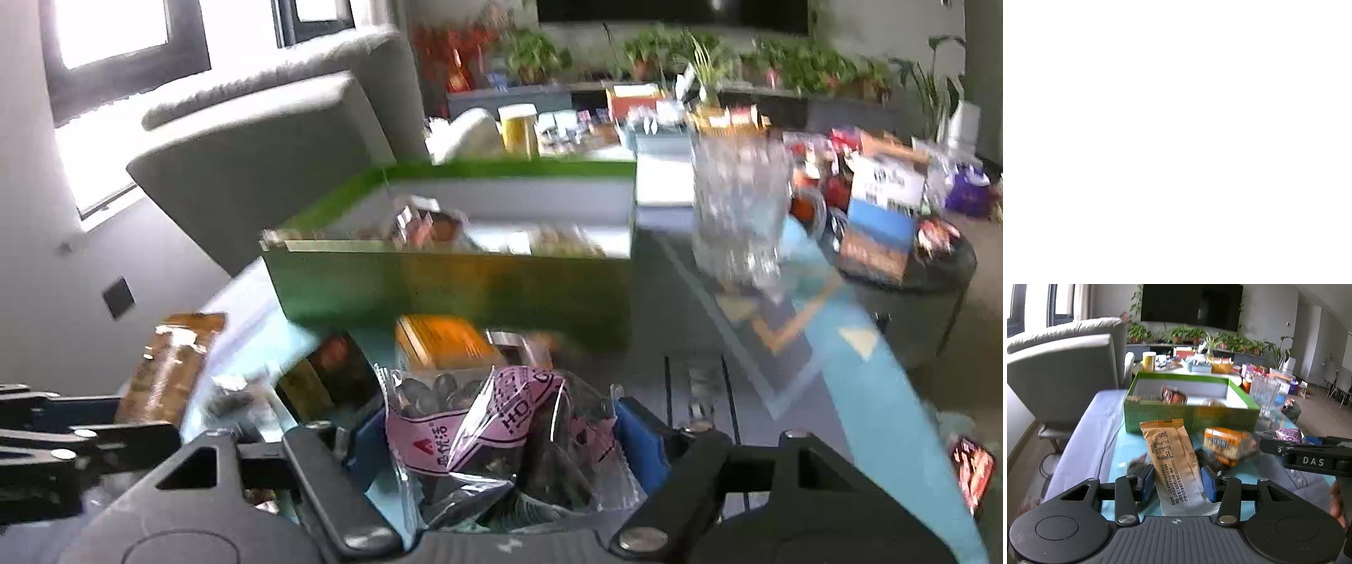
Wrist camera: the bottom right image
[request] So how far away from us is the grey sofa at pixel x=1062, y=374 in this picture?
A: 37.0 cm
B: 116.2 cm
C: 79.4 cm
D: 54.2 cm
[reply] D: 54.2 cm
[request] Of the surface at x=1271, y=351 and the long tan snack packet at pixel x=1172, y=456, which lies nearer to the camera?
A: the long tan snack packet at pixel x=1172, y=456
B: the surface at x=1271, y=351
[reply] A: the long tan snack packet at pixel x=1172, y=456
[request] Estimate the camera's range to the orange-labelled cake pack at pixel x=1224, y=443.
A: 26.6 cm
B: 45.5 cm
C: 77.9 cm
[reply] A: 26.6 cm
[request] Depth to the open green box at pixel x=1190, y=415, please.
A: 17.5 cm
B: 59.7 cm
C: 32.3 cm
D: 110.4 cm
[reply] C: 32.3 cm
